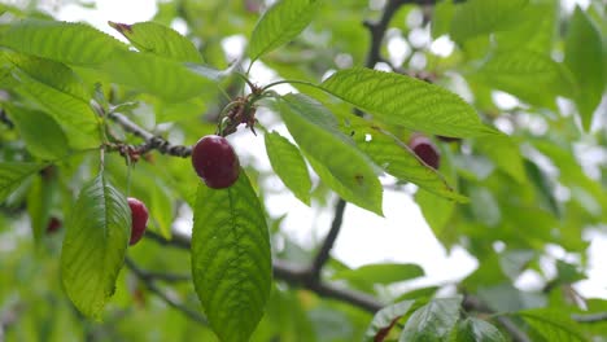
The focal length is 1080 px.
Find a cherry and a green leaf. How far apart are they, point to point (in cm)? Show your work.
Cherry: at (215, 162), depth ~ 42.4 cm
Green leaf: at (406, 102), depth ~ 40.1 cm
Gap across the image ~ 7.6 cm
Depth gap = 42.4 - 40.1 = 2.3 cm
Straight-line distance = sqrt(gap across the image**2 + depth gap**2) = sqrt(7.6**2 + 2.3**2) = 7.9 cm
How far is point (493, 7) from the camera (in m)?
0.518
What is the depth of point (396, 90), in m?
0.401
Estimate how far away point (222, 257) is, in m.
0.430
